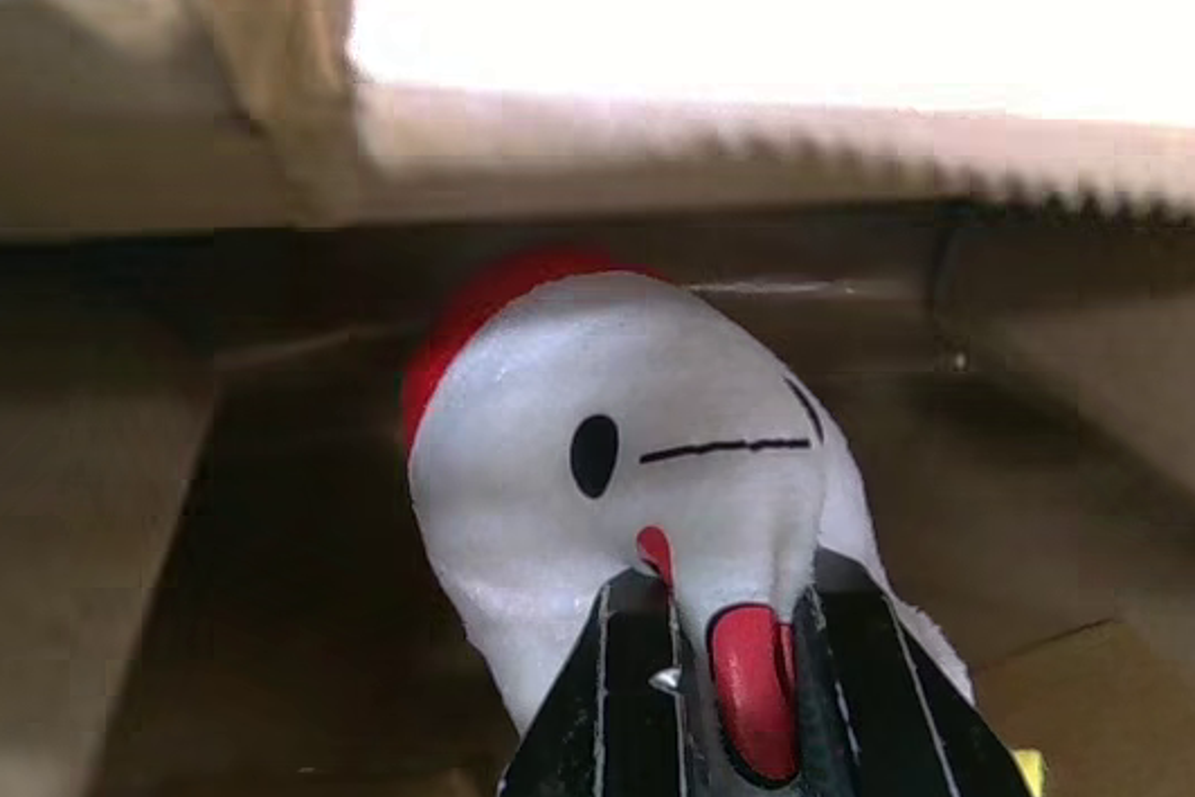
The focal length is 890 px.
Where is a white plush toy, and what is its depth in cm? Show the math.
Location: (604, 428)
Edge pixels: (463, 620), (835, 427)
Apparent size = √((835 - 463)² + (620 - 427)²) = 419 px
True size ≈ 5.3 cm
Distance from the camera = focal length · true size / apparent size = 890 · 5.3 / 419 = 11.3 cm
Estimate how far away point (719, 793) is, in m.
0.078
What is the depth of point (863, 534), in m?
0.097
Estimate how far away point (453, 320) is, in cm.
12.4
